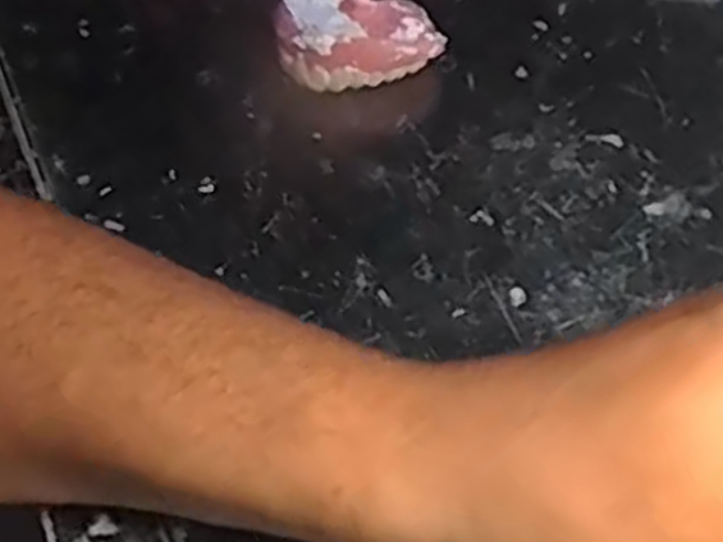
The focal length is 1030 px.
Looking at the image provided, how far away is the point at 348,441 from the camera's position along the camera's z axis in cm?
21.7

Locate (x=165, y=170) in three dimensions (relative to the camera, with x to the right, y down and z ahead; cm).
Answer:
(-7.2, -3.7, 36.9)

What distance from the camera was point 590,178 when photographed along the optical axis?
1.207ft

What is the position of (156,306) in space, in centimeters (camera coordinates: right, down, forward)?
(-4.9, 0.9, 24.5)

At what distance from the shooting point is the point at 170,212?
359mm

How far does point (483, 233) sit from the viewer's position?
0.36m

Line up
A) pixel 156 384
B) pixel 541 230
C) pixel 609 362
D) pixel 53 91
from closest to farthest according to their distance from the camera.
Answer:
pixel 609 362
pixel 156 384
pixel 541 230
pixel 53 91

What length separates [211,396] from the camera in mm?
227

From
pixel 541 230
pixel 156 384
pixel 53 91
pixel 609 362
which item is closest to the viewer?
pixel 609 362

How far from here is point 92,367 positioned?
23.8 centimetres

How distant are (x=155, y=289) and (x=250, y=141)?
0.14 m

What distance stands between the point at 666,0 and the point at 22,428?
0.30 meters

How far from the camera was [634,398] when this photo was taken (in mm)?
192

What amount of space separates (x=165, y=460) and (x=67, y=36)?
0.801 feet

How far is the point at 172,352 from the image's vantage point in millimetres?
234

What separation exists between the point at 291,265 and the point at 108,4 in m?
0.15

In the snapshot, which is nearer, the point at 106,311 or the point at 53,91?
the point at 106,311

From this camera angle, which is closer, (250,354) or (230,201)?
(250,354)

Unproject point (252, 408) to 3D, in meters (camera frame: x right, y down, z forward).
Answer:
(-0.024, 0.030, 0.224)

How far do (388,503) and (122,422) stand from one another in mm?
66

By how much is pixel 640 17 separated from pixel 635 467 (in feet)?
0.90

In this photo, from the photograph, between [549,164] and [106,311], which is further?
[549,164]

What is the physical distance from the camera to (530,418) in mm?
200
